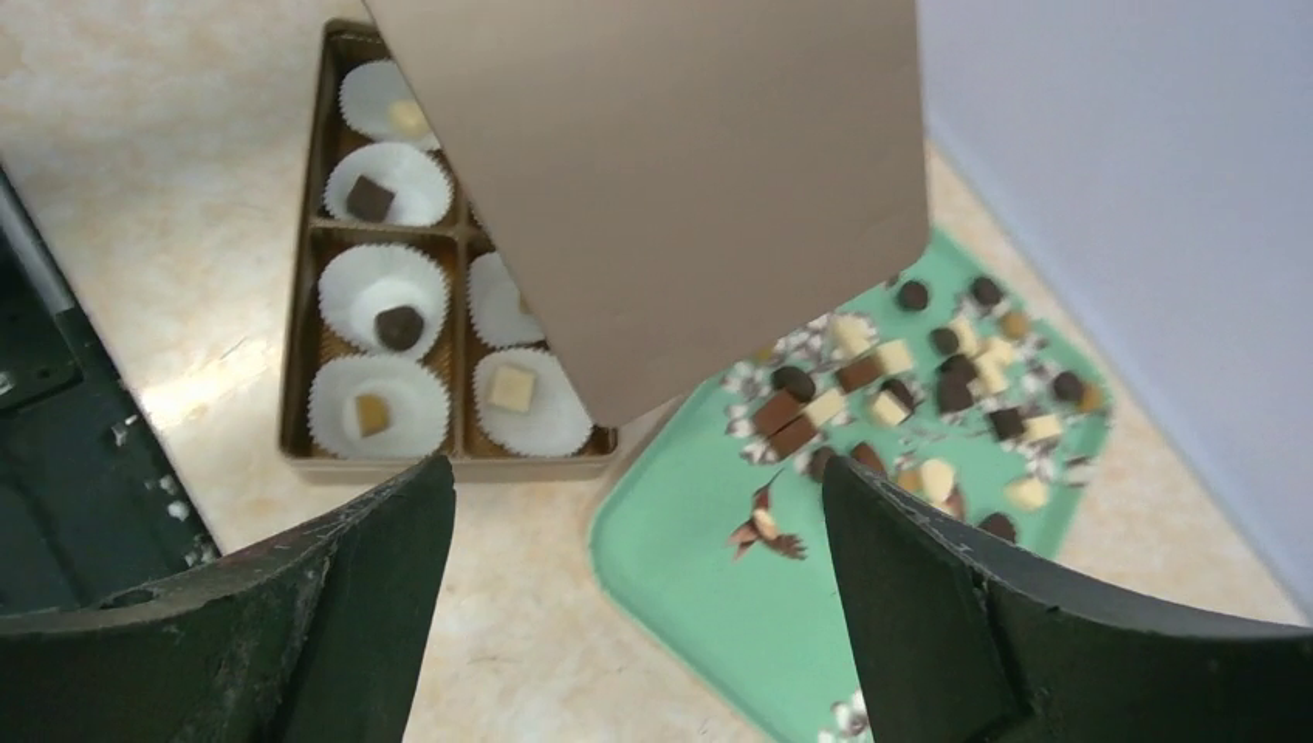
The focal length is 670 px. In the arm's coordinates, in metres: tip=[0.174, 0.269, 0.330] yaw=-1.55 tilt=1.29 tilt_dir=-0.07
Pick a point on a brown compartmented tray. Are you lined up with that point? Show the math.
Brown compartmented tray: at (452, 243)
Spot straight below the gripper: (497, 595)
Error right in the image ~ -0.054 m
Error up in the image ~ 0.224 m
Image right, in the arm's axes = (cos(yaw), sin(yaw)) = (cos(-1.55), sin(-1.55)) = (0.021, -1.000)
Image up, in the arm's axes = (-sin(yaw), cos(yaw)) = (1.000, 0.021)
Move = error right * image right + error up * image up = -0.054 * (0.021, -1.000) + 0.224 * (1.000, 0.021) = (0.223, 0.059) m
Goal = tip + move = (0.174, 0.269) + (0.223, 0.059) = (0.397, 0.328) m
Distance to move = sqrt(0.223**2 + 0.059**2) = 0.231 m
Lined up (within 0.02 m)? 0.231 >= 0.02, so no
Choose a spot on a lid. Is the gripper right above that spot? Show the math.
Lid: at (682, 138)
Spot straight below the gripper: (497, 595)
Error right in the image ~ 0.028 m
Error up in the image ~ 0.139 m
Image right, in the arm's axes = (cos(yaw), sin(yaw)) = (cos(-1.55), sin(-1.55)) = (0.021, -1.000)
Image up, in the arm's axes = (-sin(yaw), cos(yaw)) = (1.000, 0.021)
Move = error right * image right + error up * image up = 0.028 * (0.021, -1.000) + 0.139 * (1.000, 0.021) = (0.140, -0.025) m
Goal = tip + move = (0.174, 0.269) + (0.140, -0.025) = (0.314, 0.244) m
Distance to move = sqrt(0.140**2 + (-0.025)**2) = 0.142 m
Lined up (within 0.02 m)? 0.142 >= 0.02, so no
